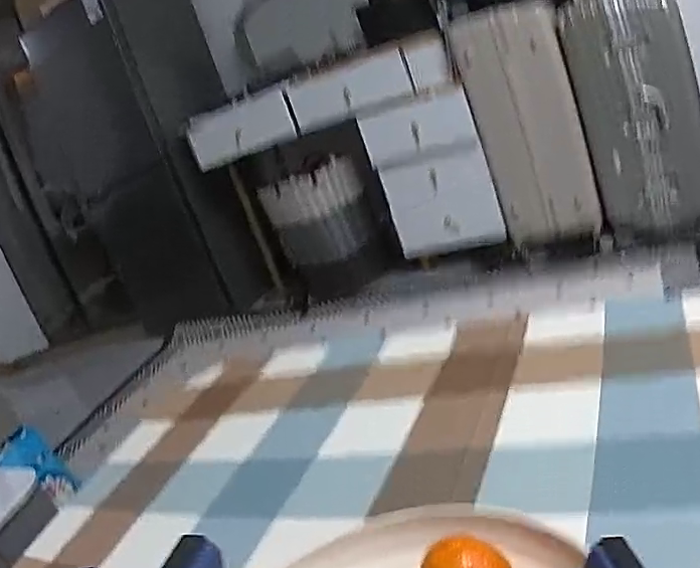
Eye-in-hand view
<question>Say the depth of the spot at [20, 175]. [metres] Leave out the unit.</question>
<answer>2.6</answer>
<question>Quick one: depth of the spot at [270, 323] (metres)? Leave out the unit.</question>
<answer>2.2</answer>
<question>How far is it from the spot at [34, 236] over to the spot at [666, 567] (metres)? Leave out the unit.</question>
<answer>3.1</answer>
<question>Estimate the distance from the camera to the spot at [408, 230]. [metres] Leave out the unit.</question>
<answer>2.0</answer>
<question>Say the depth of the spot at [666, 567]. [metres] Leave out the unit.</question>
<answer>0.2</answer>
